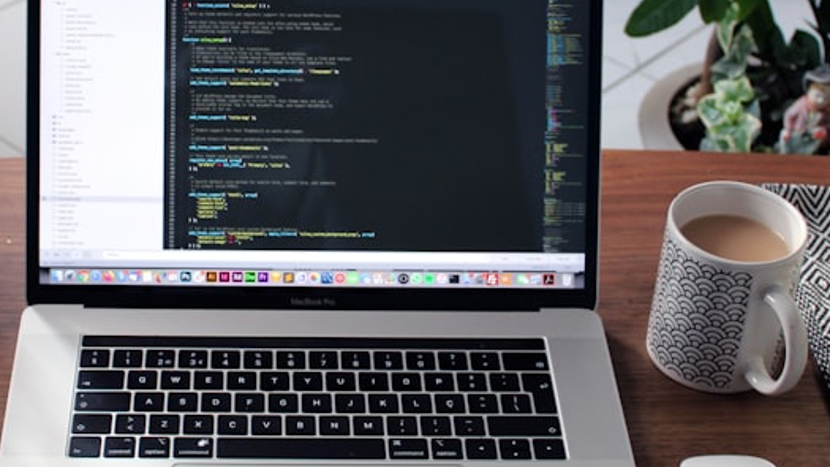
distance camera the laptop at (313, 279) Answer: 1.23 m
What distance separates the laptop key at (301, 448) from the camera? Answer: 1.16 m
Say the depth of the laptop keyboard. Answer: 1.19 m
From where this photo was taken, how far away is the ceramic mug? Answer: 1.18 m
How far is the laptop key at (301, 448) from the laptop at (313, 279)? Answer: 0.12 m
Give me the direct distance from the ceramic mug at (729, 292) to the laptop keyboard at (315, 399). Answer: 0.24 m
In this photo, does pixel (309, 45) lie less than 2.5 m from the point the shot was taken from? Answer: Yes
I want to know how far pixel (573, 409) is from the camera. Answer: 1.19 m
